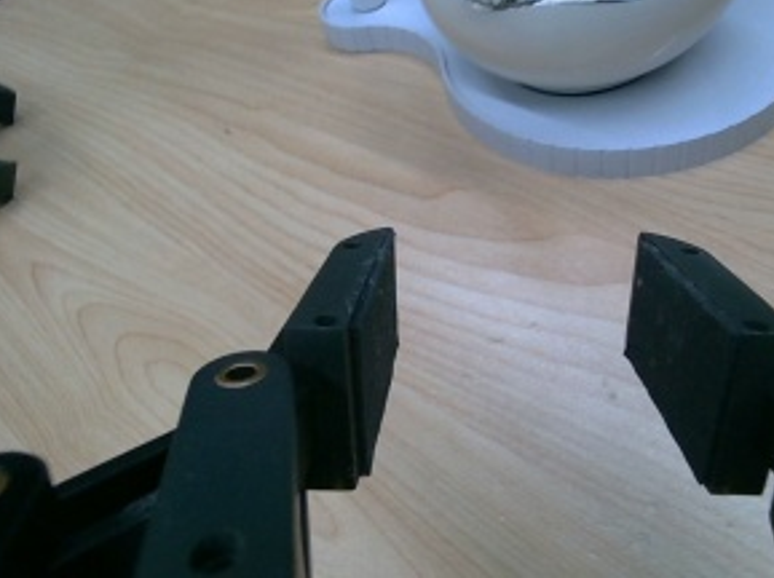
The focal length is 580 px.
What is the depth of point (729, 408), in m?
0.077
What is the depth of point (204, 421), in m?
0.063
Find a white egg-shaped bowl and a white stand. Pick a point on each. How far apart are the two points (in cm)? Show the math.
White egg-shaped bowl: at (577, 41), depth ≈ 20.1 cm
White stand: at (662, 124), depth ≈ 22.9 cm
Gap in the image plane ≈ 4.5 cm
Depth gap = 22.9 - 20.1 = 2.8 cm
Total distance = √(gap in the image plane² + depth gap²) = √(4.5² + 2.8²) = 5.3 cm
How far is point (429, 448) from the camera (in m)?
0.181
